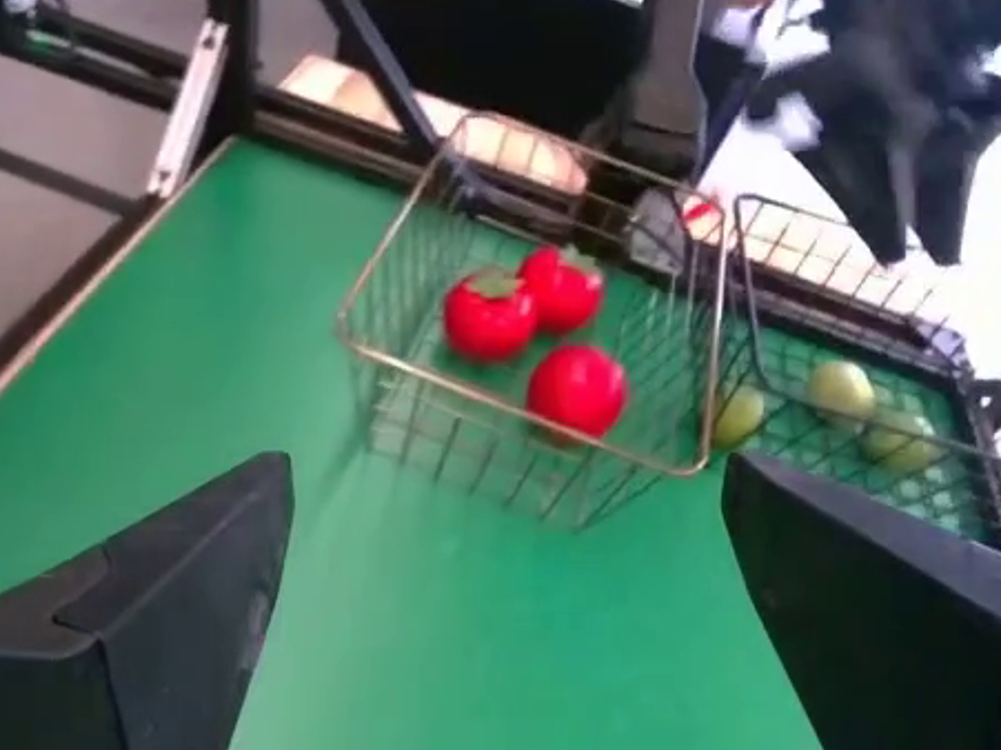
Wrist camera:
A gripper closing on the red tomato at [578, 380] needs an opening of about 6.9 cm.
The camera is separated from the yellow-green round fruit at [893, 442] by 62.1 cm.
